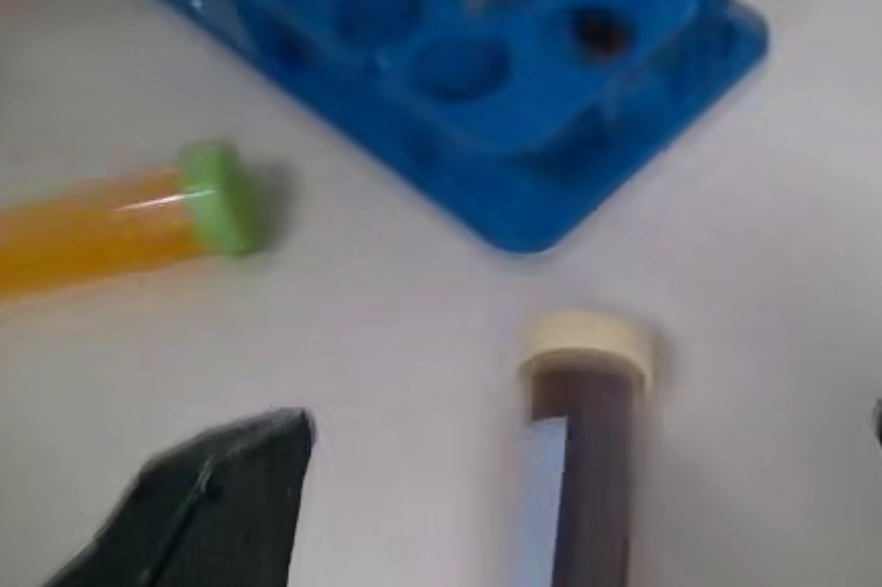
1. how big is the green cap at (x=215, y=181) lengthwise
The length of the green cap at (x=215, y=181) is about 0.034 m.
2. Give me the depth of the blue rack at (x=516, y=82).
Seen from the camera, the blue rack at (x=516, y=82) lies at a depth of 0.217 m.
